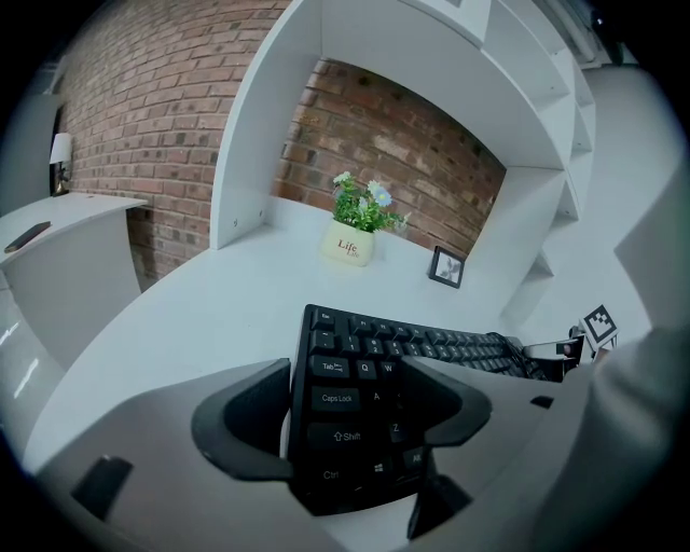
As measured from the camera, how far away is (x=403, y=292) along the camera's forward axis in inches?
13.01

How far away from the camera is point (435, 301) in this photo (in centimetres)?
34.9

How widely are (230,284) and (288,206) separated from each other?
30.6 cm

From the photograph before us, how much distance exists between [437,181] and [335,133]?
0.368 meters

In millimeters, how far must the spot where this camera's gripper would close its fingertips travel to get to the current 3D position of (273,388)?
59

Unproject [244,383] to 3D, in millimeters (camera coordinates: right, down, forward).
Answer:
(-48, 51, 62)

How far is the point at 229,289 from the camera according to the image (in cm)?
16.8

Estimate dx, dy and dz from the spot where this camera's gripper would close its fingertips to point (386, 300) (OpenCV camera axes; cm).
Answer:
(6.5, -1.2, 16.7)

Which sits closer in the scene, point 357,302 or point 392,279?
point 357,302

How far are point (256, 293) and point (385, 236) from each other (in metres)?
0.405

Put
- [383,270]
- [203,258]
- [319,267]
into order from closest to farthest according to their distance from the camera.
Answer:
[203,258]
[319,267]
[383,270]

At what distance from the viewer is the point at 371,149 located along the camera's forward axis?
413 mm

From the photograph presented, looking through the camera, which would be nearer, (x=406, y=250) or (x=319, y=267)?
(x=319, y=267)

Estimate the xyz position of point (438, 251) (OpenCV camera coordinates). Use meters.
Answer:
(0.316, -0.085, 0.500)

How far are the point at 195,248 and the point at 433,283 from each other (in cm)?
86.6

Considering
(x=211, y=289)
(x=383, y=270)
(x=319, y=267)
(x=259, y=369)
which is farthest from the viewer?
(x=383, y=270)

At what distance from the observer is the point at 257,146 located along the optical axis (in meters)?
0.217

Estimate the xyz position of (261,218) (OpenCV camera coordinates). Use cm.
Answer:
(-21.4, -15.1, 38.0)

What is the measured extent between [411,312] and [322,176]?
44.4cm

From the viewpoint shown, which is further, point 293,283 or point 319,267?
point 319,267

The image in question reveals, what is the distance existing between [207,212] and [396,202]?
64.9cm

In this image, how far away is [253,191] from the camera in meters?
0.282

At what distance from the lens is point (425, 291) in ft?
1.256

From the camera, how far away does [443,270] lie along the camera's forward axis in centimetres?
51.2

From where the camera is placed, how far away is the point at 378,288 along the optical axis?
30.4 centimetres

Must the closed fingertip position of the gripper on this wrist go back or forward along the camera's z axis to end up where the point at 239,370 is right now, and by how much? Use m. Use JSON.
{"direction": "back", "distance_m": 0.036}

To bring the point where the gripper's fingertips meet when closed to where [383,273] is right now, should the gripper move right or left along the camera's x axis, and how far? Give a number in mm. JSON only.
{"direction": "right", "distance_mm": 87}
